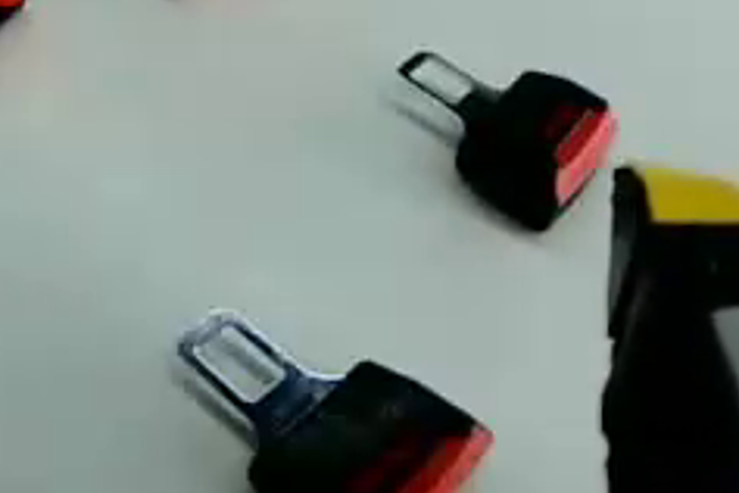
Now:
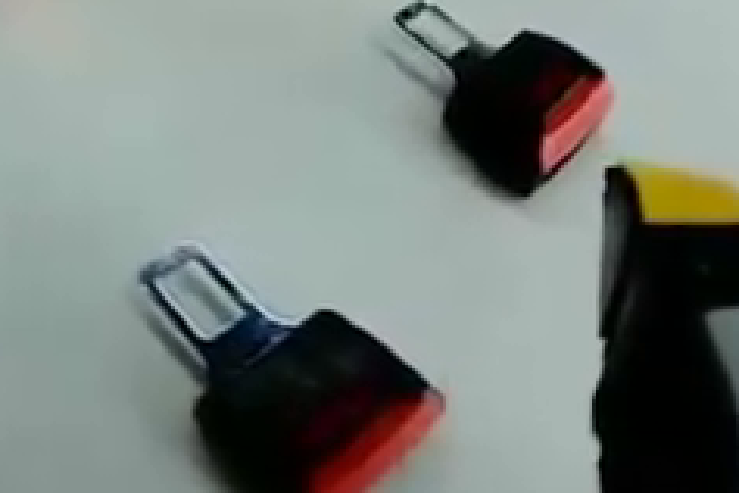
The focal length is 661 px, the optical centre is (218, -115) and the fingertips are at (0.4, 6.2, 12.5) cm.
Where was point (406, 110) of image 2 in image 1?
[418, 159]
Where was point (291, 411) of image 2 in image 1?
[345, 461]
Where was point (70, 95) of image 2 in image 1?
[82, 171]
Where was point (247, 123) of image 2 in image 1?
[263, 185]
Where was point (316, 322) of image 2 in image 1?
[358, 374]
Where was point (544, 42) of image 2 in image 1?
[547, 80]
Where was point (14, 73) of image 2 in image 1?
[23, 152]
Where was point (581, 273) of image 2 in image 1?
[593, 289]
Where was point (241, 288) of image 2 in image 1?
[278, 349]
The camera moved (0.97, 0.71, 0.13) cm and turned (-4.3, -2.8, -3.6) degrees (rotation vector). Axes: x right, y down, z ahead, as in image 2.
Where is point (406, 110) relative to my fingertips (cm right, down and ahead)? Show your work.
Same point in image 1: (418, 159)
Lens distortion: too large to triangulate
Depth by eye ≈ 22.1 cm
Right of the camera ≈ 6.8 cm
Down from the camera ≈ 8.1 cm
Offset = (right, down, depth) − fingertips = (6.8, 8.1, 22.1) − (0.4, 6.2, 12.5) = (6.4, 1.9, 9.6) cm
Would the fingertips close on that exact spot? no
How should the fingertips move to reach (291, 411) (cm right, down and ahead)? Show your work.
Same point in image 1: (345, 461)
Lens distortion: too large to triangulate
Depth by eye ≈ 11.5 cm
Right of the camera ≈ 1.7 cm
Down from the camera ≈ 12.0 cm
Offset = (right, down, depth) − fingertips = (1.7, 12.0, 11.5) − (0.4, 6.2, 12.5) = (1.3, 5.8, -1.0) cm
Would the fingertips close on that exact spot? no
